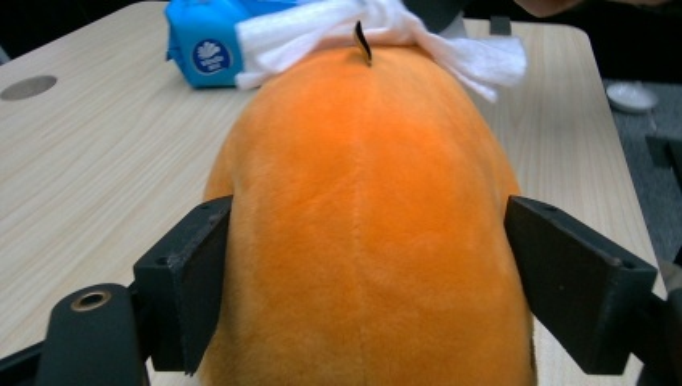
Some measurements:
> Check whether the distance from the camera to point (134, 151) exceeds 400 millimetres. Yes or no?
No
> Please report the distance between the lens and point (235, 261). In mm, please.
Along the camera's viewing axis, point (235, 261) is 74 millimetres out.
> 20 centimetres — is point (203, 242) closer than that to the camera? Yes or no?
Yes
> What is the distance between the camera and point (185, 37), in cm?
Point (185, 37) lies at roughly 28 centimetres from the camera.
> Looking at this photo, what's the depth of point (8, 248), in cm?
Point (8, 248) lies at roughly 20 centimetres from the camera.
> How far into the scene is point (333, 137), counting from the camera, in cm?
Looking through the camera, point (333, 137) is about 7 centimetres away.
